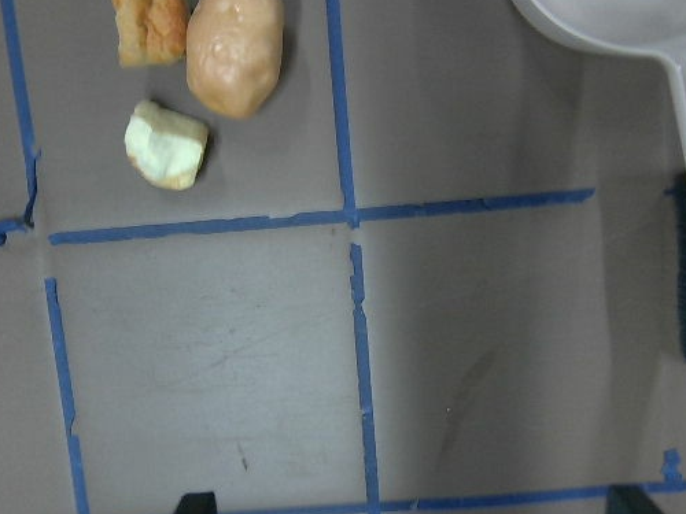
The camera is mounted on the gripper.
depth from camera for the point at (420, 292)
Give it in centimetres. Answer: 49.3 cm
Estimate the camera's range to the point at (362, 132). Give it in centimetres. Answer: 48.1 cm
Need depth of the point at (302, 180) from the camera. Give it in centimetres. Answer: 48.7 cm
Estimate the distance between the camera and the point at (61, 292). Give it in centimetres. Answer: 50.4 cm
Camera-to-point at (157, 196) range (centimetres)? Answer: 49.2 cm
